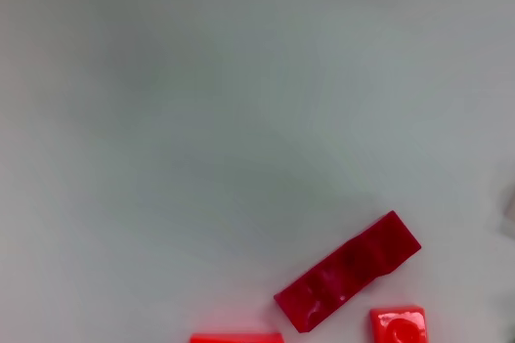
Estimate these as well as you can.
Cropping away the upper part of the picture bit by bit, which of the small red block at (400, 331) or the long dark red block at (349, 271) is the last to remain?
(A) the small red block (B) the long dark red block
(A) the small red block
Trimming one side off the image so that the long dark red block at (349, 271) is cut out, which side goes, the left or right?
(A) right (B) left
(A) right
